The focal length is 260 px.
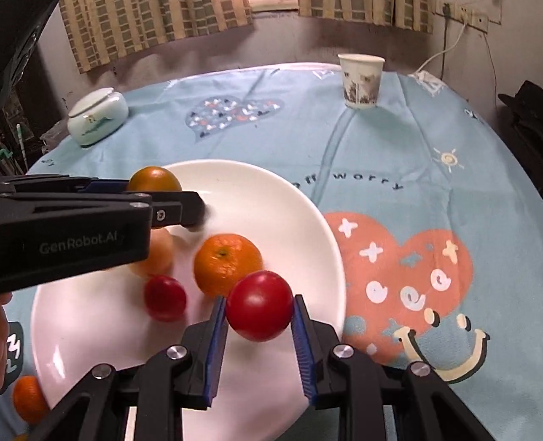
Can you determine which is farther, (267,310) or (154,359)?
(267,310)

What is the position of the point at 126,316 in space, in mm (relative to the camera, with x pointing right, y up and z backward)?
(-114, -74, -171)

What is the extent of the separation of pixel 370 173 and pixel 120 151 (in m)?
0.368

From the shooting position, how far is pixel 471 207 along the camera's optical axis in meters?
0.202

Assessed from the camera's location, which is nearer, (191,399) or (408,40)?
(191,399)

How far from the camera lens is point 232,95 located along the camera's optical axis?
43.5cm

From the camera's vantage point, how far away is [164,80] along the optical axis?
1013mm

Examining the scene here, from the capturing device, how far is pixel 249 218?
0.711ft

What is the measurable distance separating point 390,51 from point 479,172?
850 mm

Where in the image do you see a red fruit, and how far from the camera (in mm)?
[259,305], 99 mm

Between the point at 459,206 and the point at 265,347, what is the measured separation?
0.718 feet

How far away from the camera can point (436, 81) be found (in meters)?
0.428

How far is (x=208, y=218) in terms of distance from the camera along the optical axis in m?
0.224

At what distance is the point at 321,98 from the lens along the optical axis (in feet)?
1.275

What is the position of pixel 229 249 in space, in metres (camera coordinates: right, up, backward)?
(-0.025, -0.018, -0.156)

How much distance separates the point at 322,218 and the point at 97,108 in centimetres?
46.8

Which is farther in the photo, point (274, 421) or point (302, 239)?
point (302, 239)

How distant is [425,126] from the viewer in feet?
1.010

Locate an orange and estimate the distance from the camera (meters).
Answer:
(227, 269), 0.150 meters
